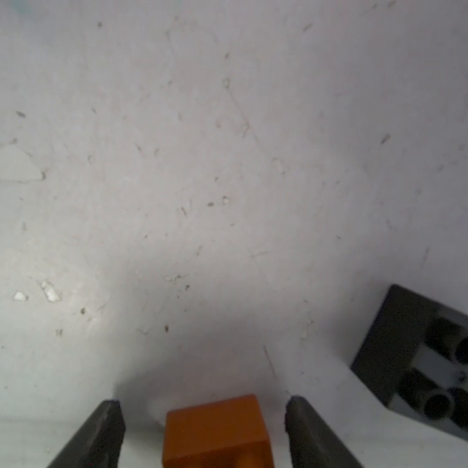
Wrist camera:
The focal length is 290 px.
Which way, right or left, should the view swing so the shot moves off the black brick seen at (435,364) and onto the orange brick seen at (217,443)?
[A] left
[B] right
[A] left
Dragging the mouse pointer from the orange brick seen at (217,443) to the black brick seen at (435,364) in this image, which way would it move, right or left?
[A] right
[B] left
[A] right
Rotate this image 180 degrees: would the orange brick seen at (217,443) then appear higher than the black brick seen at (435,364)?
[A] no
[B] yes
[B] yes
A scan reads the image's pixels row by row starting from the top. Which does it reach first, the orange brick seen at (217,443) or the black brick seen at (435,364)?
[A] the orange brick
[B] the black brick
[B] the black brick
